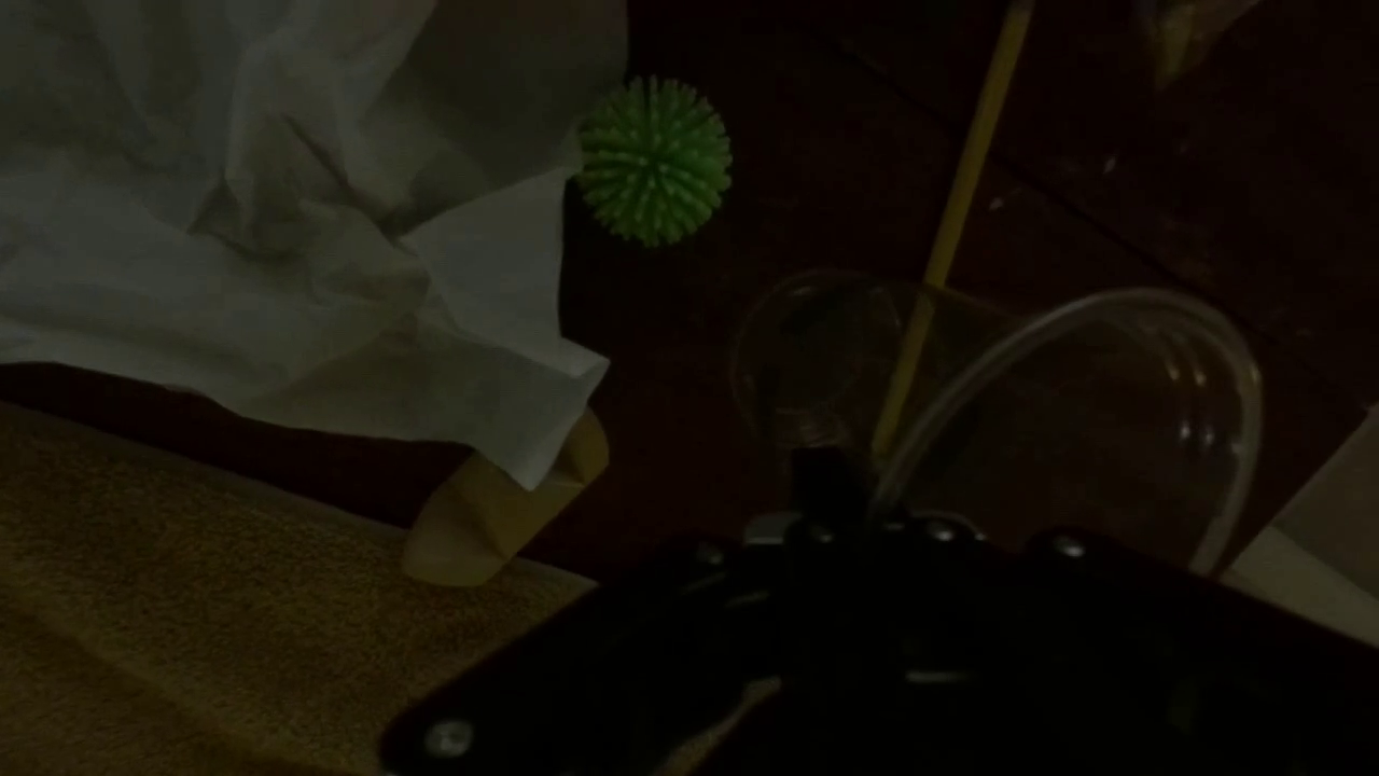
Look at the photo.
The spiky green ball less wide than 2 centimetres? Write 1 for yes and 0 for no. Answer: 0
I'd like to know the distance between the thin stick at pixel column 964, row 205 and the tan towel at pixel column 163, row 625. Give it in centimeters. Answer: 26.7 centimetres
